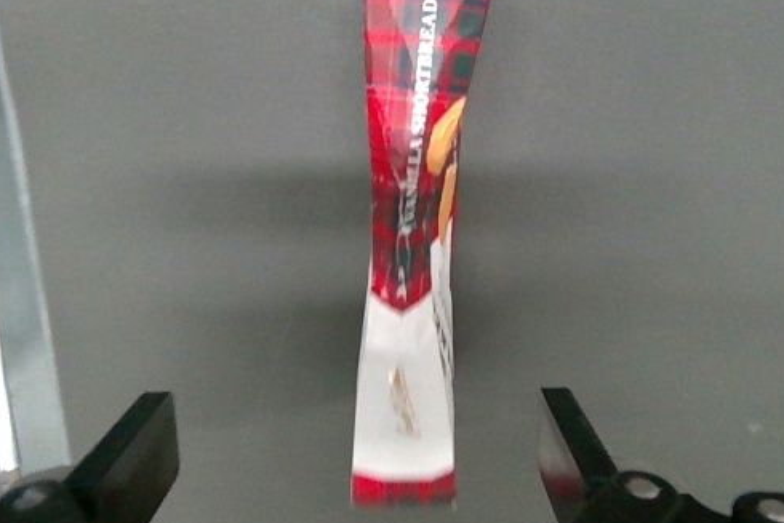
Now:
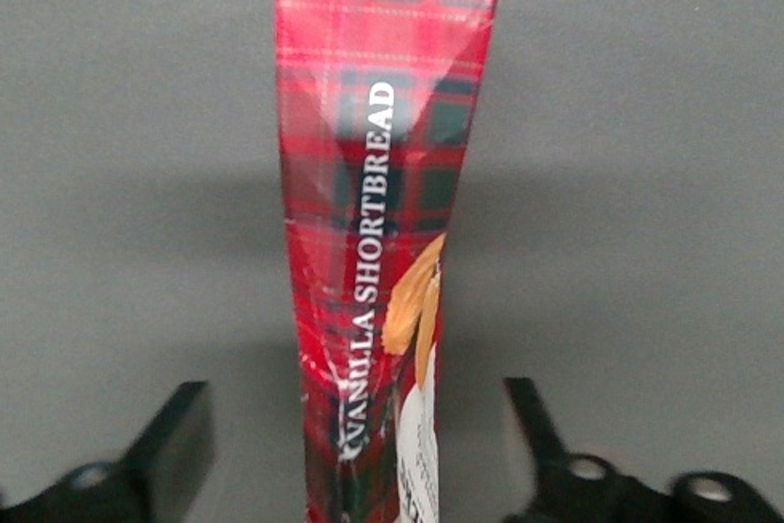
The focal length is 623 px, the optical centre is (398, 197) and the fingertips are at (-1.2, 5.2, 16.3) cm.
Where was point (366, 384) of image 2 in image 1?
[416, 187]
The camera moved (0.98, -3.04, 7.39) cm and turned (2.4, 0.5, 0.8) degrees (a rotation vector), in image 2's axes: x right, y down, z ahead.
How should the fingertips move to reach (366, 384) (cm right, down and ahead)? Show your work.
Same point in image 1: (416, 187)
Lens distortion: small
With the camera's turn undone = (416, 187) rotated by (-2.4, -0.5, -0.8) degrees = (411, 213)
Disparity in y = 213 − 384 = -171 px
Pixels from centre = 213 − 197 = 16 px
Depth = (focal length × move down − pixels from centre × move ahead) ÷ disparity = (623 × (-3.04) − 16 × 7.39) ÷ (-171) = (-1893.92 − 118.24) ÷ (-171) = -2012.16 ÷ (-171) = 11.8 cm
Right of the camera = (x − centre x) × depth ÷ focal length = (366 − 398) × 11.8 ÷ 623 = -0.6 cm
Down from the camera = (y − centre y) × depth ÷ focal length = (384 − 197) × 11.8 ÷ 623 = 3.5 cm
Offset = (right, down, depth) − fingertips = (-0.6, 3.5, 11.8) − (-1.2, 5.2, 16.3) = (0.6, -1.7, -4.5) cm
Is that point where the fingertips would close? no
